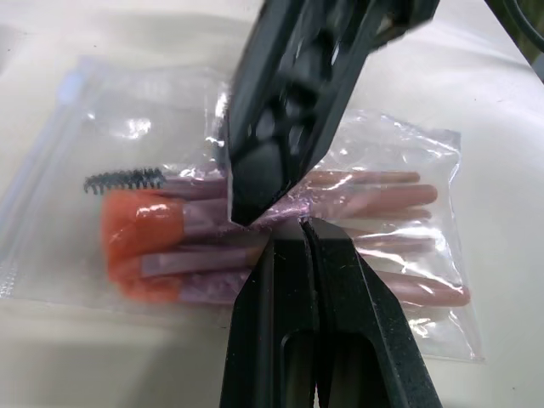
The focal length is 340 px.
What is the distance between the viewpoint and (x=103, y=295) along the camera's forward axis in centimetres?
10.1

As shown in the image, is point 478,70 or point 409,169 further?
point 478,70

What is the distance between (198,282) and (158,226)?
0.064 feet

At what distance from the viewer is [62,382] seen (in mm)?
88

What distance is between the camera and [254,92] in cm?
7.6

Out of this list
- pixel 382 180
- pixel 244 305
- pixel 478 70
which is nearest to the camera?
pixel 244 305

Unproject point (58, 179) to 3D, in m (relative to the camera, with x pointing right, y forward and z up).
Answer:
(-0.081, 0.125, 0.009)

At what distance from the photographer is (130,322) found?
9.6cm

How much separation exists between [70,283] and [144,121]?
0.076 m

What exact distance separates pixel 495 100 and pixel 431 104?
4.7 cm

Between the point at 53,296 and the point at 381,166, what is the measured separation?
0.123m

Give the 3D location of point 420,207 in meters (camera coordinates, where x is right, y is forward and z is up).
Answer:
(0.053, 0.118, -0.002)

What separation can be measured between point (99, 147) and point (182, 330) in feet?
0.277

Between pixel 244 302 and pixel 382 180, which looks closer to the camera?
pixel 244 302

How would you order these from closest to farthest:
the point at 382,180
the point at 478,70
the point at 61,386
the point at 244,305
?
the point at 244,305 < the point at 61,386 < the point at 382,180 < the point at 478,70

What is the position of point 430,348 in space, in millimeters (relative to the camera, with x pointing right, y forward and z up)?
(47, 97, -43)

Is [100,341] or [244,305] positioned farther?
[100,341]

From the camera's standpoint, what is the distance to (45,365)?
90 millimetres

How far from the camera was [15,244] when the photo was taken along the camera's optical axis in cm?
10.8

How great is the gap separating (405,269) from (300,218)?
0.037 meters

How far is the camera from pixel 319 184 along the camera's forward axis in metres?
0.115

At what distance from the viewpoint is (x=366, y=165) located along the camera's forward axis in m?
0.132

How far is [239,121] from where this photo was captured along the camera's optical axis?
8.1cm
